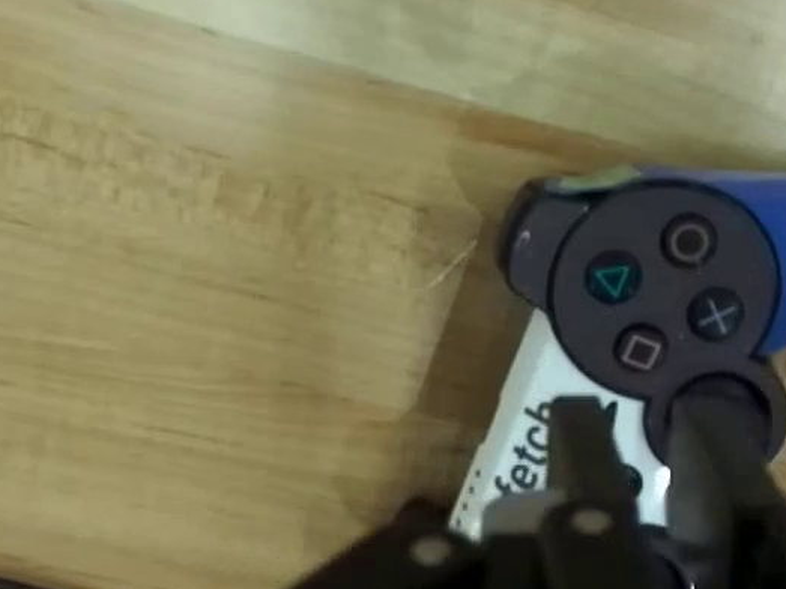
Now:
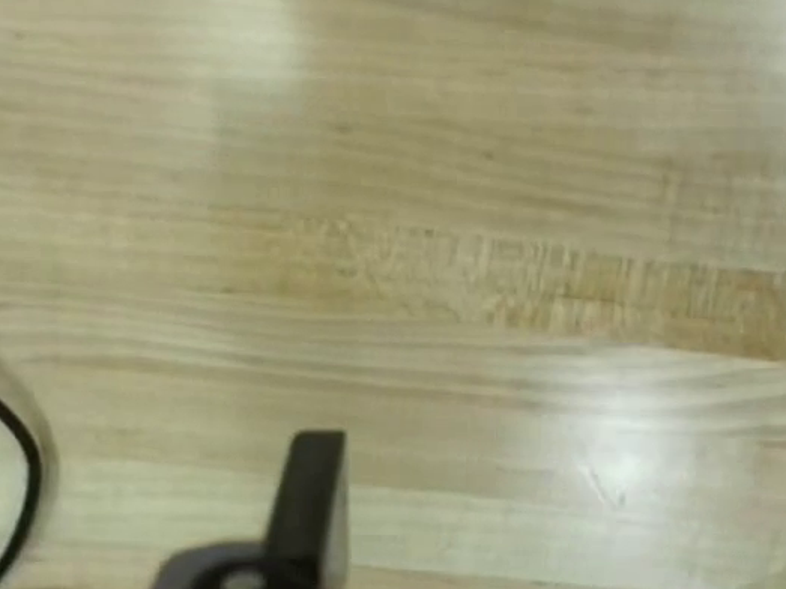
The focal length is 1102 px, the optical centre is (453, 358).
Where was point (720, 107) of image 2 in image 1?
out of view
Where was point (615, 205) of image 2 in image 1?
out of view
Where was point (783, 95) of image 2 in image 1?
out of view
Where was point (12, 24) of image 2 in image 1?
out of view
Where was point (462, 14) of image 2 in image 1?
out of view
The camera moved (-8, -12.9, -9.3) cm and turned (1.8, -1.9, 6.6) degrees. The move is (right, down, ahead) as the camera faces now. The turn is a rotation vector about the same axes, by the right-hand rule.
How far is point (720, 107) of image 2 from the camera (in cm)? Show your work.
Same point in image 1: out of view, so can't triangulate
Depth by eye ≈ 29.6 cm
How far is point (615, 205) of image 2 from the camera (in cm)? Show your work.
Same point in image 1: out of view, so can't triangulate
Depth by eye ≈ 30.3 cm
